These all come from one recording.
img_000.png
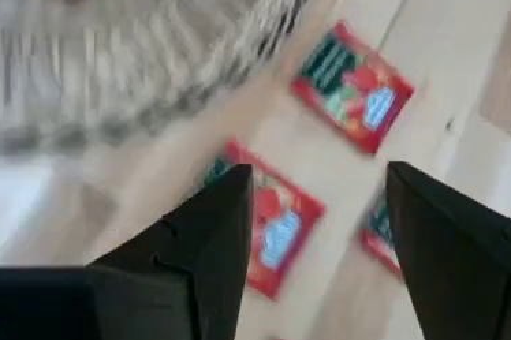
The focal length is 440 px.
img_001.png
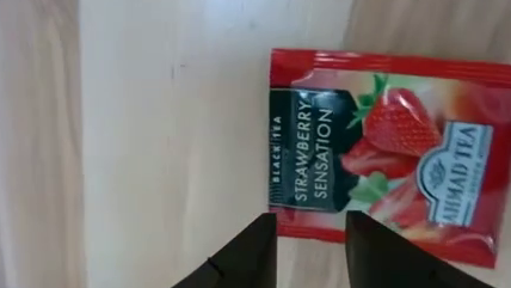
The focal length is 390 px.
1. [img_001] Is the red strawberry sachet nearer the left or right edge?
right
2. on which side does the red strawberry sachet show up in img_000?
right
